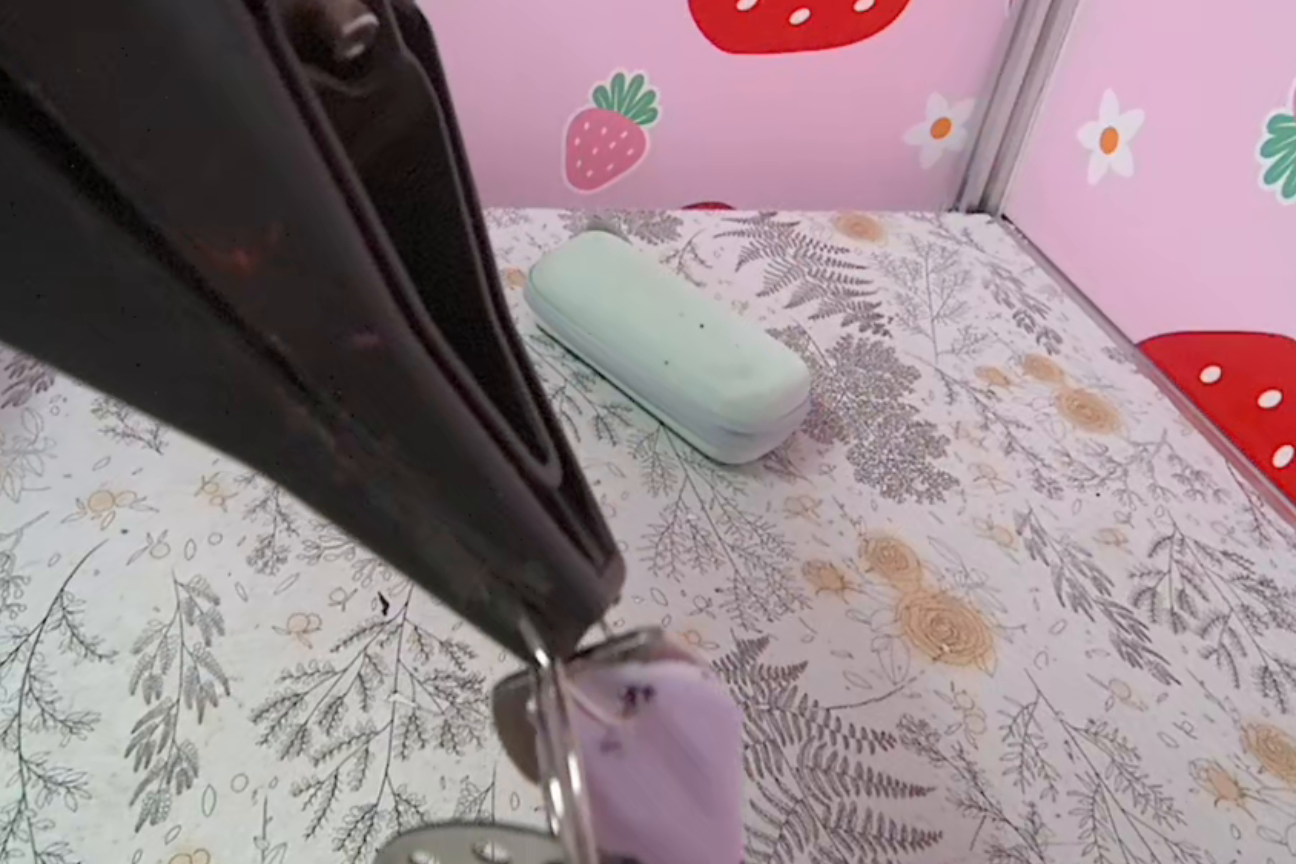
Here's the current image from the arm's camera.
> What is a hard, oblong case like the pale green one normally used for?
Holding and protecting glasses
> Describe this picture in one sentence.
A dark gripper arm reaches over a surface covered in a floral and fern print, with a pale green oblong case lying on it, a purple object near the gripper's tip, and pink walls decorated with strawberries and flowers behind.
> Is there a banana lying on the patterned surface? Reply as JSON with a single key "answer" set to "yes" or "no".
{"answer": "no"}
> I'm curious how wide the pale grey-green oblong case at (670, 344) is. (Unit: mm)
71
